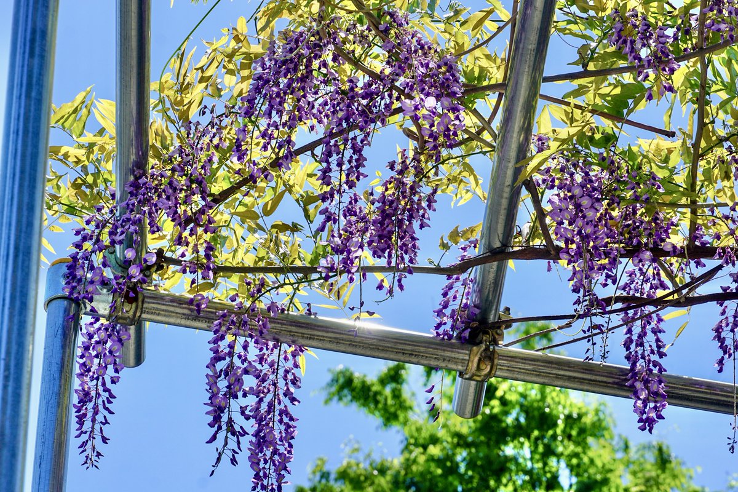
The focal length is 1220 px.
The z-distance from the camera to the horizontal metal pipe at (x=312, y=332) is 1.9 m.
The scene depth at the surface at (x=24, y=149) is 1.3 m.
Going straight from the wisteria flower cluster at (x=353, y=128) to the metal fitting bracket at (x=484, y=350) covers 0.4 m.
The Euclidean distance from the surface at (x=24, y=149) to the horizontal metal pipe at (x=312, y=332) measures 0.7 m.
The surface at (x=593, y=79) is at a depth of 1.9 m.
